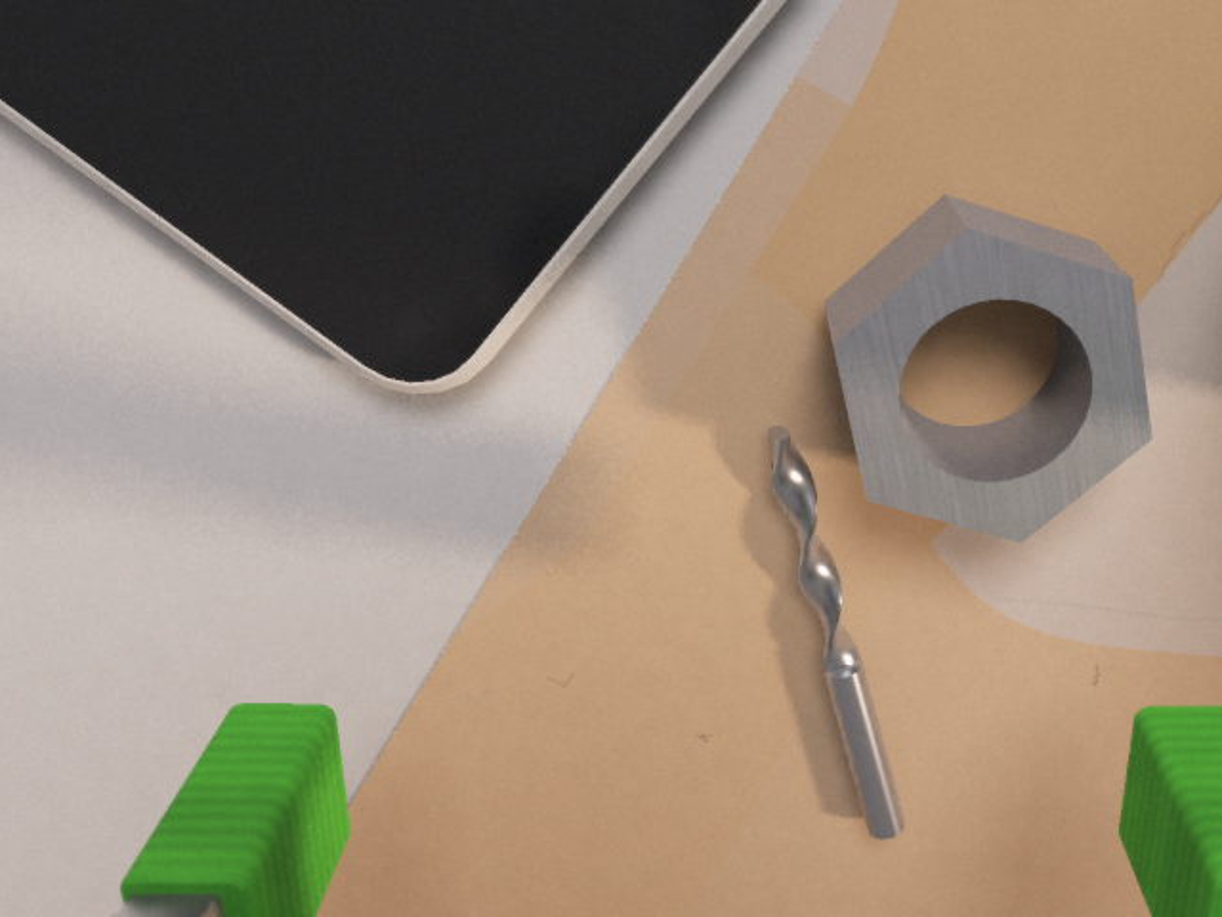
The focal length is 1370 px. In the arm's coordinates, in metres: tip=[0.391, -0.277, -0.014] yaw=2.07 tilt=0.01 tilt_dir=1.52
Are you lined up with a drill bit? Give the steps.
Drill bit: pixel (839, 644)
Going straight down, the gripper lands at: (737, 574)
Error right in the image ≈ 0.013 m
Error up in the image ≈ -0.007 m
Image right, in the arm's axes = (cos(yaw), sin(yaw)) = (cos(2.07), sin(2.07)) = (-0.479, 0.878)
Image up, in the arm's axes = (-sin(yaw), cos(yaw)) = (-0.878, -0.479)
Move = error right × image right + error up × image up = 0.013 × (-0.479, 0.878) + (-0.007) × (-0.878, -0.479) = (0.000, 0.015) m
New position = tip + move = (0.391, -0.277) + (0.000, 0.015) = (0.391, -0.262) m
Distance to move = √(0.000² + 0.015²) = 0.015 m
Lined up (within 0.02 m)? 0.015 < 0.02, so yes
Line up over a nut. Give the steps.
Nut: pixel (1026, 444)
Going straight down, the gripper lands at: (737, 574)
Error right in the image ≈ 0.033 m
Error up in the image ≈ 0.023 m
Image right, in the arm's axes = (cos(yaw), sin(yaw)) = (cos(2.07), sin(2.07)) = (-0.479, 0.878)
Image up, in the arm's axes = (-sin(yaw), cos(yaw)) = (-0.878, -0.479)
Move = error right × image right + error up × image up = 0.033 × (-0.479, 0.878) + 0.023 × (-0.878, -0.479) = (-0.036, 0.018) m
New position = tip + move = (0.391, -0.277) + (-0.036, 0.018) = (0.355, -0.259) m
Distance to move = √((-0.036)² + 0.018²) = 0.040 m
Lined up already (within 0.02 m)? 0.040 ≥ 0.02, so no
